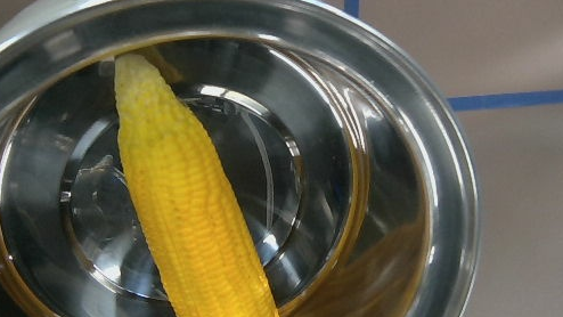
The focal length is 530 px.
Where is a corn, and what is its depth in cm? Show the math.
Position in the image: (186, 205)
Opposite edges: (144, 231), (234, 197)
Apparent size = √((234 - 144)² + (231 - 197)²) = 96 px
Real size ≈ 4.6 cm
Depth = focal length × real size / apparent size = 530 × 4.6 / 96 = 25.4 cm
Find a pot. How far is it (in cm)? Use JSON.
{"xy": [41, 311], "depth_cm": 26.9}
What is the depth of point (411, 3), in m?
0.333
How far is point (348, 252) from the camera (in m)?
0.304
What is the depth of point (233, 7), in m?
0.172
